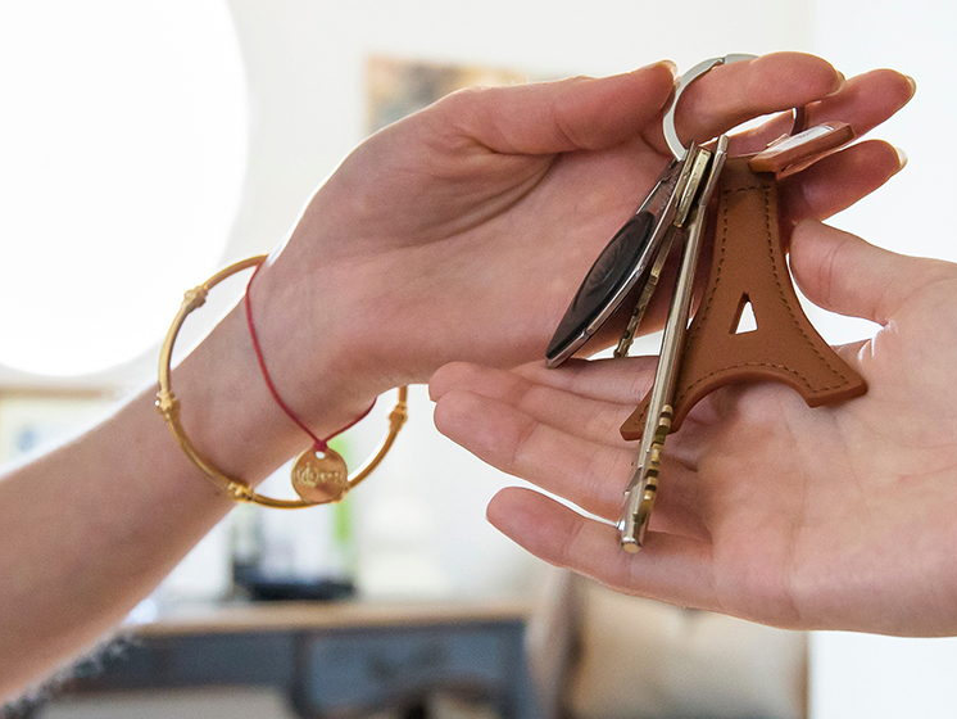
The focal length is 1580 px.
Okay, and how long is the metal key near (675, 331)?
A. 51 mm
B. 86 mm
B
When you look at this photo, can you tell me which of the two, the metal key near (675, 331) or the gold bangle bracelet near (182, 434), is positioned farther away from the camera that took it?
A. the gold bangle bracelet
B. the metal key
A
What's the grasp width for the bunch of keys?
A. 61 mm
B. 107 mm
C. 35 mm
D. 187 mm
A
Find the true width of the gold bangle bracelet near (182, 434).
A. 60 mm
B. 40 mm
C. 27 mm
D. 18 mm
A
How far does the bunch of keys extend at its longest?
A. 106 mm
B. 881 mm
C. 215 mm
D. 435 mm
A
